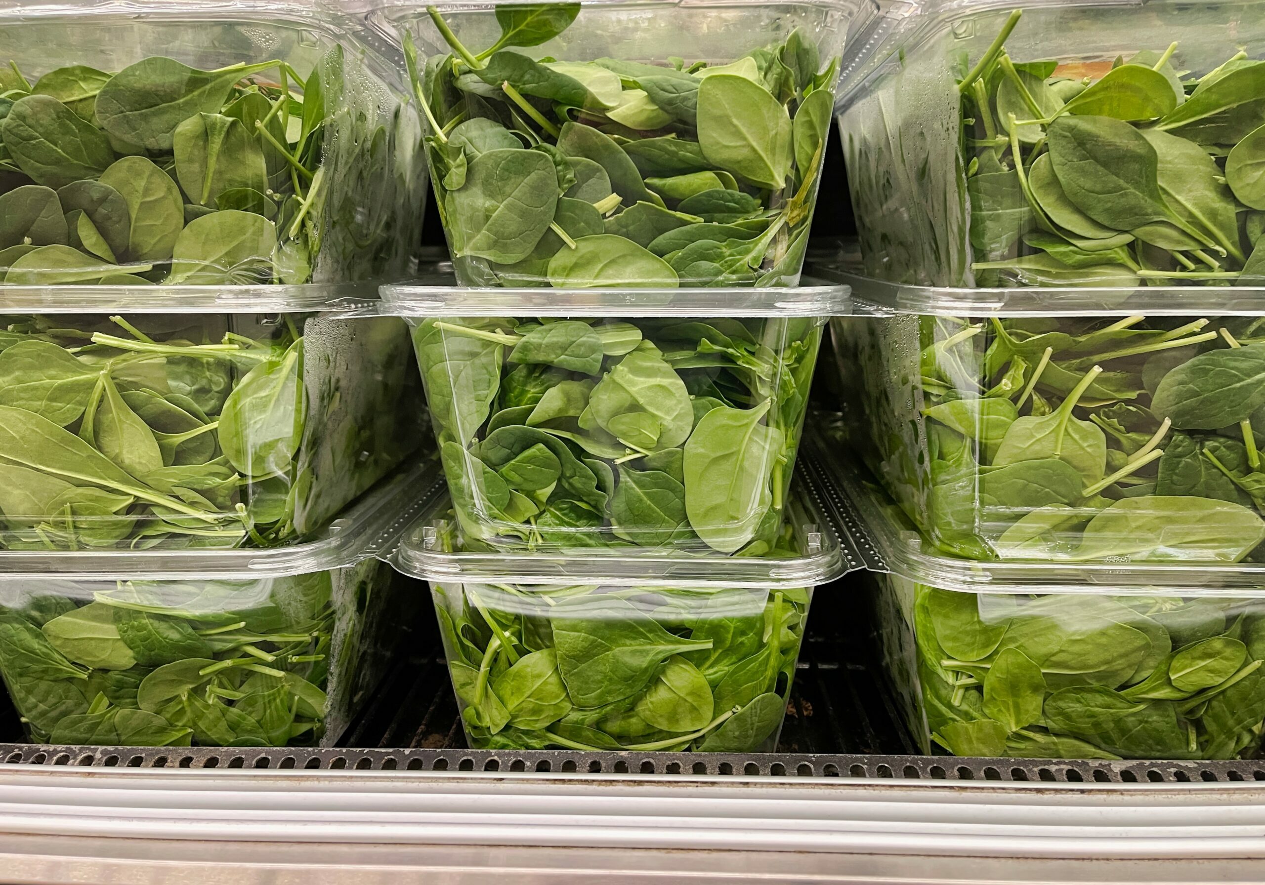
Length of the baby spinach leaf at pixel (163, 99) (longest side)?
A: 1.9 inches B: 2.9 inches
B
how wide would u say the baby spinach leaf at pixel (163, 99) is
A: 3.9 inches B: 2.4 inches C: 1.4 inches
C
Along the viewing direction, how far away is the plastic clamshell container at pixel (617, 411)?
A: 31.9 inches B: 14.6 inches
B
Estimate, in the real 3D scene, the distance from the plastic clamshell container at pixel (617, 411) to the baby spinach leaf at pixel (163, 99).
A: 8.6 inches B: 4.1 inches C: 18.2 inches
A
